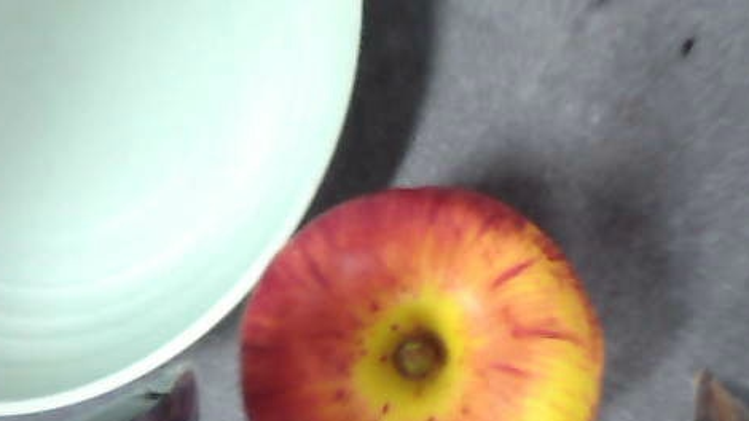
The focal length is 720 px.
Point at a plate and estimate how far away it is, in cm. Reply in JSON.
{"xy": [145, 34], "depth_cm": 20.2}
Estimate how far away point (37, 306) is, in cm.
20.4
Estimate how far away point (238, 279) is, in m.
0.176
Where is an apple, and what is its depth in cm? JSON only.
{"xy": [426, 345], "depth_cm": 12.7}
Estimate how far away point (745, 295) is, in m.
0.174
